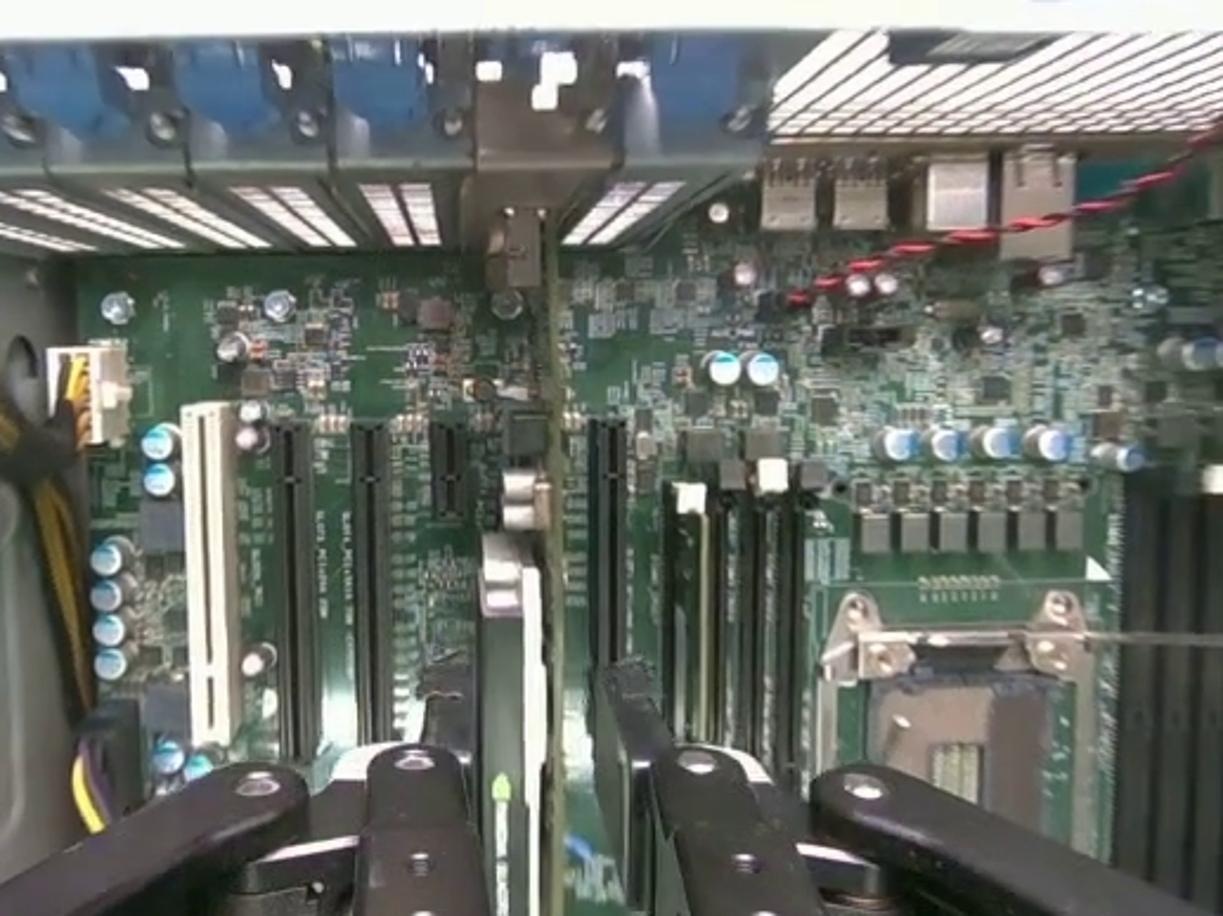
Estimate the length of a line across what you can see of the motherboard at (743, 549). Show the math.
Real span ~ 27.5 cm
Endpoints: (92, 631), (1120, 503)
Span in pixels = sqrt((1120 - 92)**2 + (631 - 503)**2) = 1036 px
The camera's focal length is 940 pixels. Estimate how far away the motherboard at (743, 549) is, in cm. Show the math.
Distance from the camera = focal length * real span / span in pixels = 940 * 27.5 / 1036 = 25.0 cm
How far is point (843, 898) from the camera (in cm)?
9.5
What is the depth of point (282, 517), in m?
0.24
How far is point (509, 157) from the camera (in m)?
0.13
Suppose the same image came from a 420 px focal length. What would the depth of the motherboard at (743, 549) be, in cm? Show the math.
Distance from the camera = focal length * real span / span in pixels = 420 * 27.5 / 1036 = 11.1 cm
